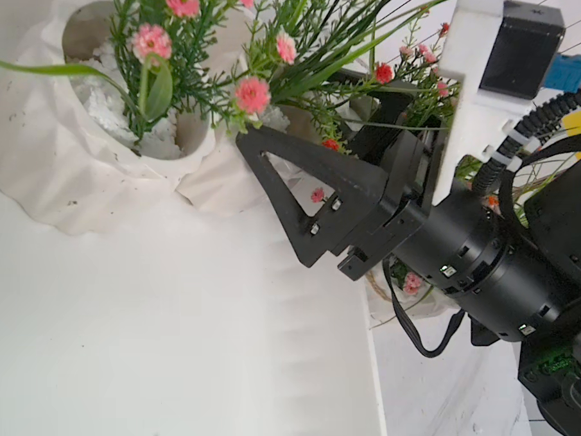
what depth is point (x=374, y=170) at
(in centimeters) 21.7cm
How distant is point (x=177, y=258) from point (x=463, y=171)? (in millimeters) 179mm
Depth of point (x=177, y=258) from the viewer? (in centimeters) 27.0cm
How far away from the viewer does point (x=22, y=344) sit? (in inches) 7.4in
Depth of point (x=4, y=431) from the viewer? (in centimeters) 17.5cm
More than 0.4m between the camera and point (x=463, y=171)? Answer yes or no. no
